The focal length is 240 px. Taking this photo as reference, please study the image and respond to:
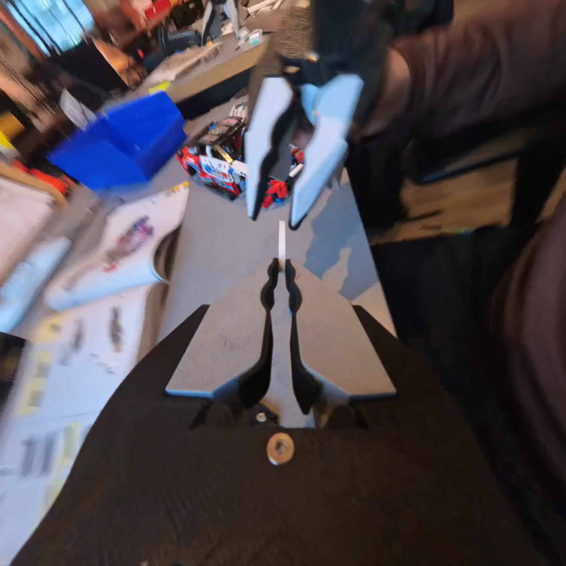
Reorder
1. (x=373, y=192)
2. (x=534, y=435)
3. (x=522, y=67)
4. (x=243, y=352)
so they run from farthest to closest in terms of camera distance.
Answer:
(x=373, y=192) → (x=522, y=67) → (x=534, y=435) → (x=243, y=352)

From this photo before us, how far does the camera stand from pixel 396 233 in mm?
1059

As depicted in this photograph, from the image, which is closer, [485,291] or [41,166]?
[485,291]

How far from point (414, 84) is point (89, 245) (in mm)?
597

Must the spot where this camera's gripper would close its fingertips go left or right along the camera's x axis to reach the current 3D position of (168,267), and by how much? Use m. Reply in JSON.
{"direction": "left", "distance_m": 0.172}

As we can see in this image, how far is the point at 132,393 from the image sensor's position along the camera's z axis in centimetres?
6.4

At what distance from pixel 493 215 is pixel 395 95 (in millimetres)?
1063

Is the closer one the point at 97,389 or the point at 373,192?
the point at 97,389

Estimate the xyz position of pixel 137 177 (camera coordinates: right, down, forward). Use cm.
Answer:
(-34.3, -24.9, 56.0)

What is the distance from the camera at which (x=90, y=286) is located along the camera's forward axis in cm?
33.6

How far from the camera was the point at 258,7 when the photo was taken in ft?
2.79

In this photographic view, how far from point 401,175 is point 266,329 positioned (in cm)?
100.2

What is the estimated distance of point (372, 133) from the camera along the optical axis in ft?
0.72

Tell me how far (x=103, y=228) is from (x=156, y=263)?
288mm

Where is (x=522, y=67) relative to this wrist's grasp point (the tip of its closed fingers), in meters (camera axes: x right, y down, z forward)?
(0.216, -0.179, 0.061)

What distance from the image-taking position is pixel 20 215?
443mm

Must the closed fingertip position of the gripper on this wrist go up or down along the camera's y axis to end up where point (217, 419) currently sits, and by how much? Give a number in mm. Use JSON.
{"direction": "down", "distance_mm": 48}

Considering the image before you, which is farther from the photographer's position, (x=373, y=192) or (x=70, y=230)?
(x=373, y=192)

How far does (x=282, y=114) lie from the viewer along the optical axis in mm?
170

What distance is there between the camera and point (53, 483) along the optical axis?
223 mm

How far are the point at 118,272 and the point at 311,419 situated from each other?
12.20 inches

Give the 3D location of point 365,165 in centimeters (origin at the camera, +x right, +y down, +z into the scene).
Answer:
(28.3, -40.3, 81.6)

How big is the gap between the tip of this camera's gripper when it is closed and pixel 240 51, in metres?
0.73

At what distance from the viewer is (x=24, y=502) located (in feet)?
0.74

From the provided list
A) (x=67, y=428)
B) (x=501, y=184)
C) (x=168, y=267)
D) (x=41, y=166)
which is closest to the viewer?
(x=67, y=428)

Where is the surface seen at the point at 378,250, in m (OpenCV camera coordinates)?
(0.144, -0.049, 0.358)

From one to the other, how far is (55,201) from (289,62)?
1.928 feet
